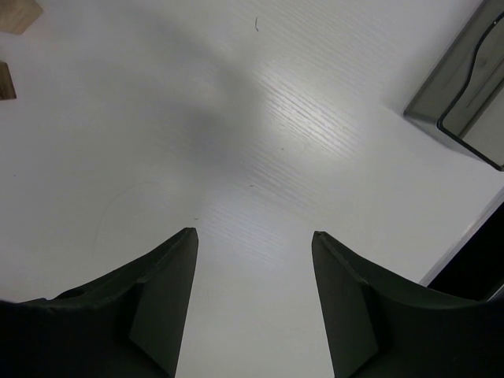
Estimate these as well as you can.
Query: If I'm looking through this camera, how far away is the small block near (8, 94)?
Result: Approx. 10.3 inches
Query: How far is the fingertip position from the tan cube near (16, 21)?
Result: Approx. 10.2 inches
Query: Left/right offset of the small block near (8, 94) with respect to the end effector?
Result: 8.2 inches left
